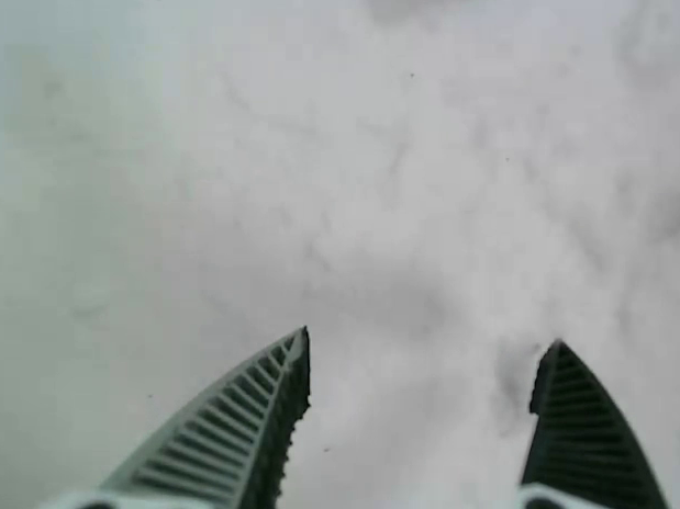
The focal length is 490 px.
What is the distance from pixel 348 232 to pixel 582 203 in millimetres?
71

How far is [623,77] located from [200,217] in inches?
5.36

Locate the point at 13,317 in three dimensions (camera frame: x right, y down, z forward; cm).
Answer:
(-10.8, 2.1, 16.4)

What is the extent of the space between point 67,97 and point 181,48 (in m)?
0.04

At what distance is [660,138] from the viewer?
0.15 metres

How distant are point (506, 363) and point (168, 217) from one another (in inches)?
4.57

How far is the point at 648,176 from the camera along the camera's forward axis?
14.9 centimetres

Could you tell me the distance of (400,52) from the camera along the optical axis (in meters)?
0.15

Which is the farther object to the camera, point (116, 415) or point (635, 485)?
point (116, 415)

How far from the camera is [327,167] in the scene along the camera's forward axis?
0.16m

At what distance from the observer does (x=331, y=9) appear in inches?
6.11

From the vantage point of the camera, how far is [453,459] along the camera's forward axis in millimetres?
155

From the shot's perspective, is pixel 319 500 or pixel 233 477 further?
pixel 319 500

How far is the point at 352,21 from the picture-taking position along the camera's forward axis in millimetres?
155

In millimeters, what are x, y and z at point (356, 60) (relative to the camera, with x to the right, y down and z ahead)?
(5, -60, 155)

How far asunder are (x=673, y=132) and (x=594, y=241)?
0.130ft

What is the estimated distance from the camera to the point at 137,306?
0.529 ft

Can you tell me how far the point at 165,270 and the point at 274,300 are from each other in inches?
1.45

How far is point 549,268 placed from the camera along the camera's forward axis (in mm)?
151

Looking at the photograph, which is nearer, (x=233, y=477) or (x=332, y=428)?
(x=233, y=477)

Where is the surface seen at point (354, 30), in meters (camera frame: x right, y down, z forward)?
(0.004, -0.070, 0.155)
